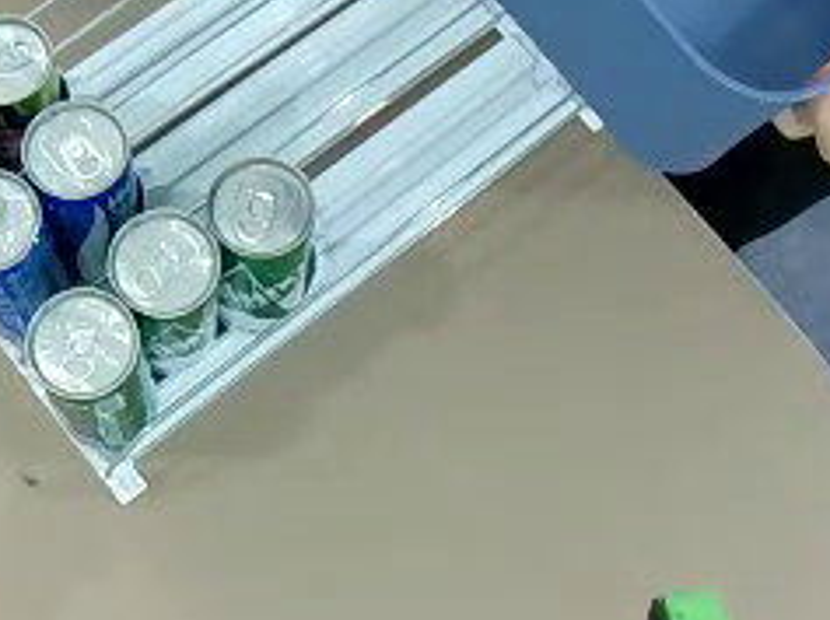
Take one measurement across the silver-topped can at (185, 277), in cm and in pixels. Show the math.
Real size ≈ 4.5 cm
Edge pixels: (129, 305), (217, 263)
Apparent size = √((217 − 129)² + (305 − 263)²) = 98 px
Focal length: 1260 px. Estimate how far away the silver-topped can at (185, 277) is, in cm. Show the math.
Depth = focal length × real size / apparent size = 1260 × 4.5 / 98 = 57.9 cm
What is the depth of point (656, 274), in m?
0.731
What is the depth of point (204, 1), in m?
0.773
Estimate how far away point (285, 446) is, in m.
0.693
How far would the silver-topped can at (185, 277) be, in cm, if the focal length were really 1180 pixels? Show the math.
Depth = focal length × real size / apparent size = 1180 × 4.5 / 98 = 54.2 cm
